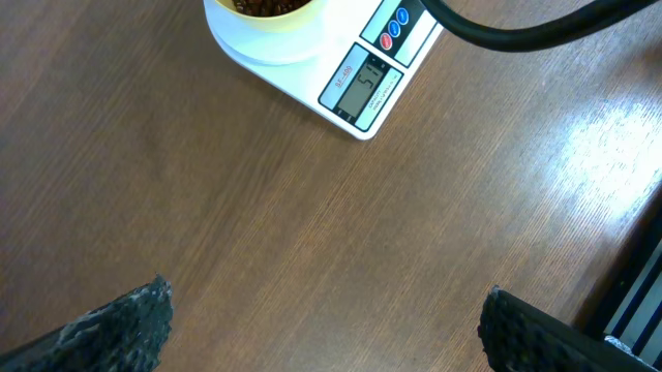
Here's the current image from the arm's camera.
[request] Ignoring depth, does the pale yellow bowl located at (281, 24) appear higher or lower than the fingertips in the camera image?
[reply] higher
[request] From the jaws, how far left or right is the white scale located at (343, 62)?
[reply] 1.2 cm right
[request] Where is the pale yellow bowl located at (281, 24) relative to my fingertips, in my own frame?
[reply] 4.1 cm left, then 7.1 cm up, then 24.0 cm forward
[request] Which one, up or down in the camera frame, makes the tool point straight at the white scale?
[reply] up
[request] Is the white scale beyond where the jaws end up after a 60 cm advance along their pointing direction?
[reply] no
